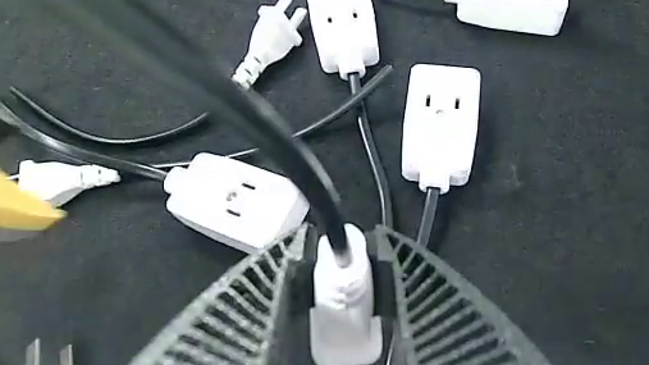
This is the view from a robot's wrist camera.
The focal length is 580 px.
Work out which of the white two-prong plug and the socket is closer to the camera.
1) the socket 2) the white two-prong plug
2) the white two-prong plug

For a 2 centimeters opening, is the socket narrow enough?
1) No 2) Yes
1) No

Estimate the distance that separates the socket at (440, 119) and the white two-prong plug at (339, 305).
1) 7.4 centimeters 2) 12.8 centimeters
2) 12.8 centimeters

